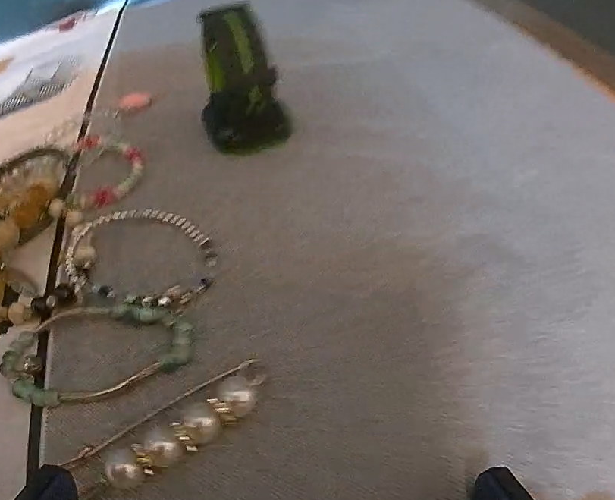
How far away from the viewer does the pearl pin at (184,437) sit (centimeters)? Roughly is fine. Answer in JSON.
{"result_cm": 12}
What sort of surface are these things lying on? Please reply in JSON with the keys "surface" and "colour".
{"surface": "flat, fabric-like surface", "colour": "grey"}
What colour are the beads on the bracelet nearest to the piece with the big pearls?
Those beads are a soft, pale green.
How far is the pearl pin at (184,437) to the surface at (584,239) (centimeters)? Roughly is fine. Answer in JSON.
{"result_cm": 17}
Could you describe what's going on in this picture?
Several pieces of beaded jewellery are laid out along the left side, with a dark object with bright markings standing further back. Much of the right side is empty, and the dark tips of a gripper poke in at the bottom edge. The image is a little blurry.
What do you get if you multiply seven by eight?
Fifty-six
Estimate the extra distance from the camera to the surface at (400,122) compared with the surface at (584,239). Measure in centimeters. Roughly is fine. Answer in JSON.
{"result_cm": 6}
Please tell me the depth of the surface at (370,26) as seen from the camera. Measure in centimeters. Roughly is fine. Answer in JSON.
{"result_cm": 35}
